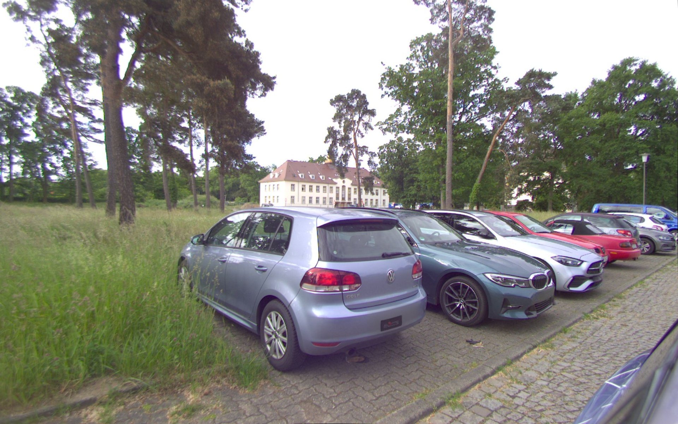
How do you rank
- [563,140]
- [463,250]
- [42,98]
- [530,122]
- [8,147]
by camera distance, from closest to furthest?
[463,250]
[42,98]
[530,122]
[563,140]
[8,147]

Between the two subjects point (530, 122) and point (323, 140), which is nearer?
point (530, 122)

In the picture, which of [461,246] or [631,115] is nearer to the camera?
[461,246]

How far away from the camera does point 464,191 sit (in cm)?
5333

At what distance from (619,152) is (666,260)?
58.2 metres

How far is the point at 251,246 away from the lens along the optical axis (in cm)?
390

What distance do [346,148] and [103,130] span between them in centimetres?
3654

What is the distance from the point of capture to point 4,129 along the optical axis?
2862 inches

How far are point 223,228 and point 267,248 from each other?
1.22 metres

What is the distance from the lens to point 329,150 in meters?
59.8

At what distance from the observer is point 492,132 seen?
49.3 metres

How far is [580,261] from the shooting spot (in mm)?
6171

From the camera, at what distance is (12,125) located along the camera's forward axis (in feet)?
243

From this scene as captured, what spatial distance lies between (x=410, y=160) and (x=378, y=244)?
3053 inches

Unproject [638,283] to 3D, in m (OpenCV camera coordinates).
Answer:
(6.55, 1.57, 7.55)

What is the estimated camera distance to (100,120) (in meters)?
45.8

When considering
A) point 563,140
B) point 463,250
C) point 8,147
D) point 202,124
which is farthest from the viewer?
point 8,147

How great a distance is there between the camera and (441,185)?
5240 cm

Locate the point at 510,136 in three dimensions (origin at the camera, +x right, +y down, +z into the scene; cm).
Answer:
(2469, -967, 4909)

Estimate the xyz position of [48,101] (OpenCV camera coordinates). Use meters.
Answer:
(-5.32, -1.91, 6.54)

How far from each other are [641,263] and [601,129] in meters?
69.5

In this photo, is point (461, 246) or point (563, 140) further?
point (563, 140)

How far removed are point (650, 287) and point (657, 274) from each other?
2.20m
